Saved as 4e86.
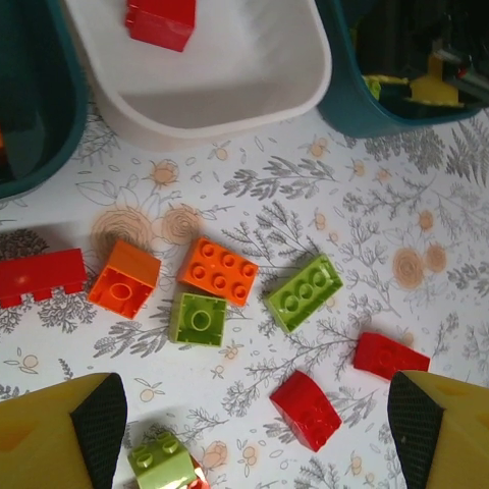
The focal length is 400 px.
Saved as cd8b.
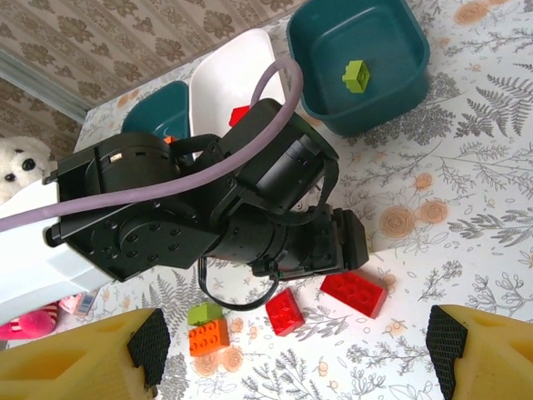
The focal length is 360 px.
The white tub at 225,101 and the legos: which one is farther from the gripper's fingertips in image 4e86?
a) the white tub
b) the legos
a) the white tub
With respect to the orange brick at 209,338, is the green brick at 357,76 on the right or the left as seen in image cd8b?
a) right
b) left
a) right
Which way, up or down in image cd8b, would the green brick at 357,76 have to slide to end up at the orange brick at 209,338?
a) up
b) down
b) down
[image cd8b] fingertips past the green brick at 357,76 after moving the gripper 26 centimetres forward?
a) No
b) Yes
a) No
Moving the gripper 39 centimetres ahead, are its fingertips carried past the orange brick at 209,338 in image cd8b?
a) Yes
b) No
a) Yes
